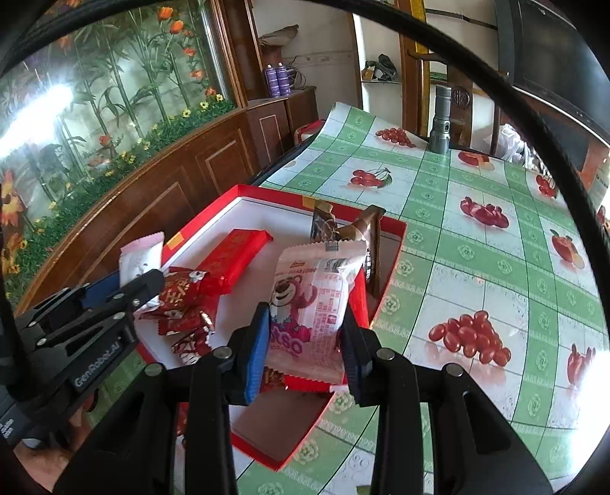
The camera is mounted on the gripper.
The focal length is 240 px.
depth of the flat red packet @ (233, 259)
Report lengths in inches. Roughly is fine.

9 in.

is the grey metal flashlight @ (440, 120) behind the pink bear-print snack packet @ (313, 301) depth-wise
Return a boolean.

True

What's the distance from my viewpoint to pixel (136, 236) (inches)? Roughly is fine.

31 in.

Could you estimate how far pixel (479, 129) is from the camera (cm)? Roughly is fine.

98 cm.

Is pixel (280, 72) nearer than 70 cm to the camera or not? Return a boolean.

False

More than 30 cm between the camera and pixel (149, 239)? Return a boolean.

False

